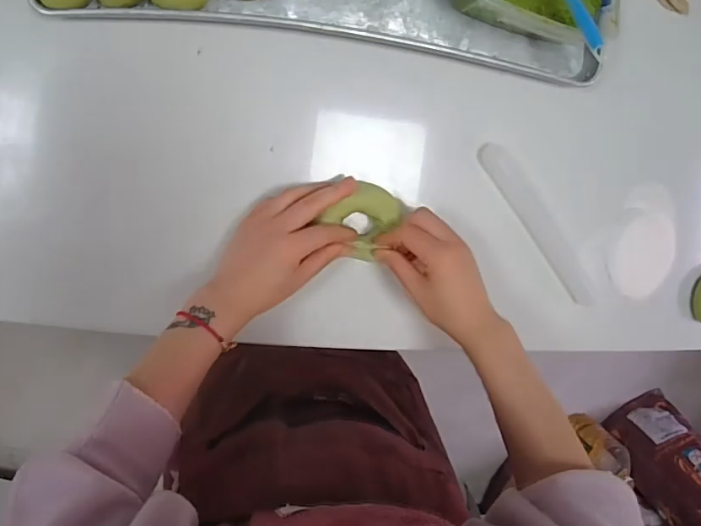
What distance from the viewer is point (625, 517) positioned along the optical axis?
317 mm

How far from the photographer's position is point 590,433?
1447 millimetres

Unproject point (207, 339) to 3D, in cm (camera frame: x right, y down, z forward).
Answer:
(-11.6, 6.2, 40.7)

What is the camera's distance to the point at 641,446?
135.2 centimetres

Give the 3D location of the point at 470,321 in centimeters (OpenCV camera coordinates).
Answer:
(10.2, 4.9, 43.3)

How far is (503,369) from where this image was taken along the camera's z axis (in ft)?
1.37

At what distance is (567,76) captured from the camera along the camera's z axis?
49.7 cm

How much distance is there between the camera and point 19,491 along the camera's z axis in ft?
0.87

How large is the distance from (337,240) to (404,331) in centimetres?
13.4

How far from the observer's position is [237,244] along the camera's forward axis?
17.46 inches

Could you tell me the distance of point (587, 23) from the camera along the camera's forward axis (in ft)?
1.34

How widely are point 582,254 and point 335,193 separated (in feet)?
0.95

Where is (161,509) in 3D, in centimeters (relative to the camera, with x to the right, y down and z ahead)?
(-11.7, 15.6, 28.6)

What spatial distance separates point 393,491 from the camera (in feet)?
1.31

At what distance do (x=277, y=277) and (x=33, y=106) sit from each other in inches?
11.84
